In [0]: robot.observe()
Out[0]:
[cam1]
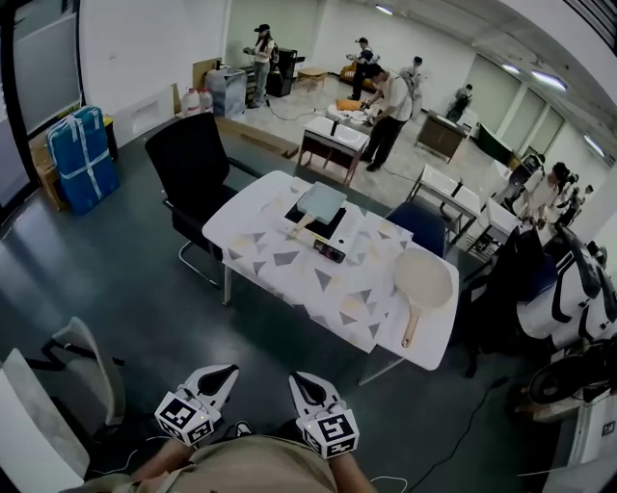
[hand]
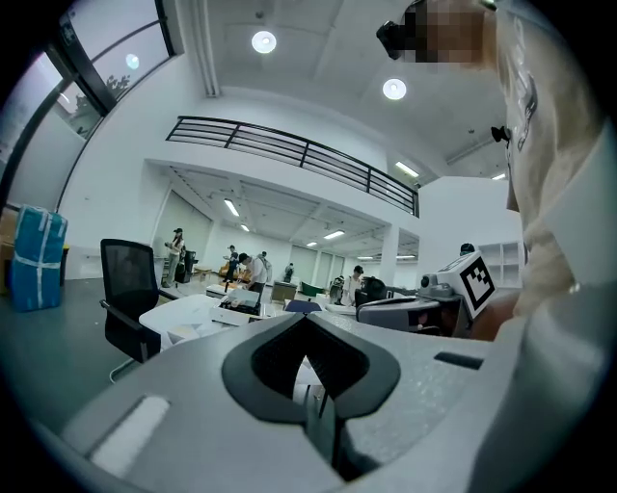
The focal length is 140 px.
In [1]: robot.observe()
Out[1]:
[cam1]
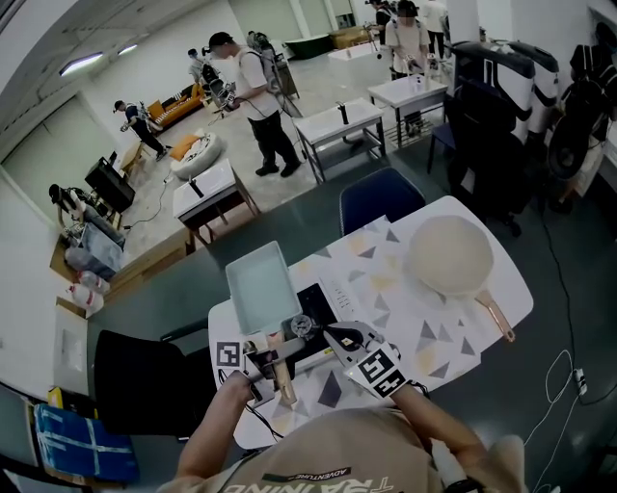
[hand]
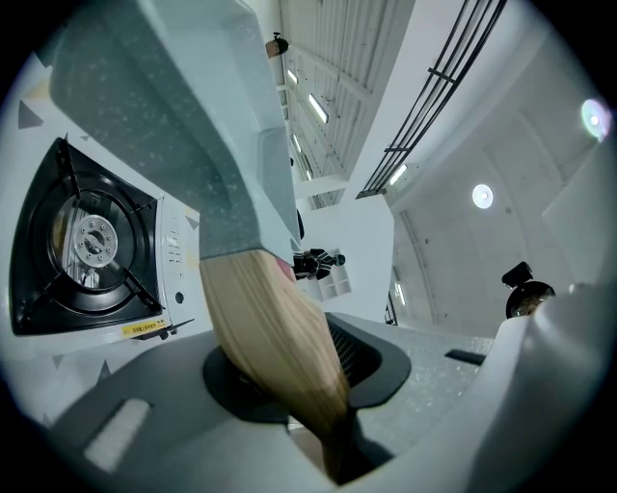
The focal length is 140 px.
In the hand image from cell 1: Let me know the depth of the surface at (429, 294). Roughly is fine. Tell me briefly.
Roughly 5.0 meters from the viewpoint.
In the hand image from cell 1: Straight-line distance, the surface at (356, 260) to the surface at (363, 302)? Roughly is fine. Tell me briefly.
That's roughly 1.0 meters.
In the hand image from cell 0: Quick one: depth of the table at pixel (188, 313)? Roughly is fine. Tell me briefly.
It's about 0.6 meters away.
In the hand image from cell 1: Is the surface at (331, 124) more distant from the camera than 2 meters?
Yep
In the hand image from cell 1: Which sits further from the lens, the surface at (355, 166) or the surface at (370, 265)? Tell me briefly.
Probably the surface at (370, 265).
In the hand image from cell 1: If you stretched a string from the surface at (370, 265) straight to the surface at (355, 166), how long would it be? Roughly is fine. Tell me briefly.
2.3 meters
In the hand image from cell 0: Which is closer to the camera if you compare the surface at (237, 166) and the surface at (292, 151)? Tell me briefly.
Pretty sure it's the surface at (237, 166).
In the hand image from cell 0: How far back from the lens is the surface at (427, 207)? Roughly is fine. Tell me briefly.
Maybe 2.9 meters.
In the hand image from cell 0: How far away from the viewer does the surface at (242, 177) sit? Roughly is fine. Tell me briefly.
It's roughly 2.3 meters from the lens.
